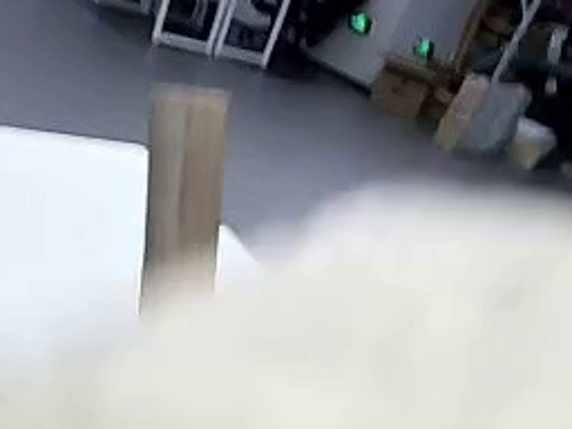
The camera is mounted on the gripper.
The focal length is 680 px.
is the camera less than 10 cm away from the spot at pixel column 318, row 407
(Y/N)
Y.
is the camera less than 4.2 cm away from the spot at pixel column 553, row 374
(Y/N)
N.
is the camera less than 3 cm away from the spot at pixel column 313, row 416
(Y/N)
N.
is the camera less than 5 cm away from the spot at pixel column 249, row 287
(Y/N)
N.
is the camera less than 10 cm away from the spot at pixel column 439, row 427
(Y/N)
Y.
Please give distance of the spot at pixel column 249, row 287 from the spot at pixel column 439, row 427.
2.9 cm.
